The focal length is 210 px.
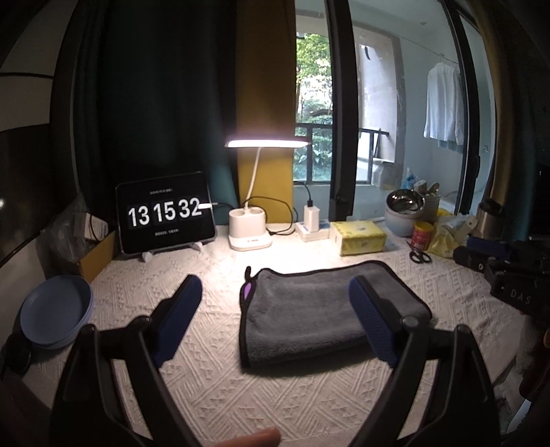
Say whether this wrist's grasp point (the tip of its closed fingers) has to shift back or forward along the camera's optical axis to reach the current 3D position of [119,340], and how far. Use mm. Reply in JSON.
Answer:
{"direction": "back", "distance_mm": 75}

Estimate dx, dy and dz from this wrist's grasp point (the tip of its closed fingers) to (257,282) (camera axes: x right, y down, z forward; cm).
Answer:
(-2.6, 6.9, 22.4)

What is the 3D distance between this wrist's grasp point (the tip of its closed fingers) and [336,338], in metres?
0.17

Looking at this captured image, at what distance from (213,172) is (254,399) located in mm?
490

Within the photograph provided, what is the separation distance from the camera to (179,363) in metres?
0.21

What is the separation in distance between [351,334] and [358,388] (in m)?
0.08

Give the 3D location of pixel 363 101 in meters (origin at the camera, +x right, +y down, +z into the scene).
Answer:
(1.210, -1.618, 2.291)

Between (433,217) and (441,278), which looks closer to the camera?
(441,278)

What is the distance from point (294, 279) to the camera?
380mm

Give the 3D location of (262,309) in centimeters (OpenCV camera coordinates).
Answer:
(-1.5, 13.3, 30.1)

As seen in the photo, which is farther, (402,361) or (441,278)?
(441,278)

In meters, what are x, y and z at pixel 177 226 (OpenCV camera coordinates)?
(-0.235, 0.009, 0.480)

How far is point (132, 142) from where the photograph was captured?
440mm

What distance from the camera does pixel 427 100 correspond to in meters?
1.34

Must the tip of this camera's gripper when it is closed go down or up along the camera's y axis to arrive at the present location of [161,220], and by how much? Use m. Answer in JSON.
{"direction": "up", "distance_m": 0.038}

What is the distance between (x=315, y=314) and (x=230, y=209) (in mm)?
372

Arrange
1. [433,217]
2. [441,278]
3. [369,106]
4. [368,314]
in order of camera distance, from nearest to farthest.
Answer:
[368,314]
[441,278]
[433,217]
[369,106]

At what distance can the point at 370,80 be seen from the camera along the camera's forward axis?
2.04 meters

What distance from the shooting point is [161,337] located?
63mm

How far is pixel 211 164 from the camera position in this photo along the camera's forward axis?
0.51m

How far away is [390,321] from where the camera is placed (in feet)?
0.23

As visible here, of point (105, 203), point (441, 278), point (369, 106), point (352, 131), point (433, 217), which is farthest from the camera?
point (369, 106)

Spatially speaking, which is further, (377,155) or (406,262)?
(377,155)

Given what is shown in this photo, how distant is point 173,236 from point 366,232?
0.46 m

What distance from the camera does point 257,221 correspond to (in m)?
0.53

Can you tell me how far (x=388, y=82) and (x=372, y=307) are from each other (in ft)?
8.90

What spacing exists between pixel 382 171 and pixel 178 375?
2.44 meters
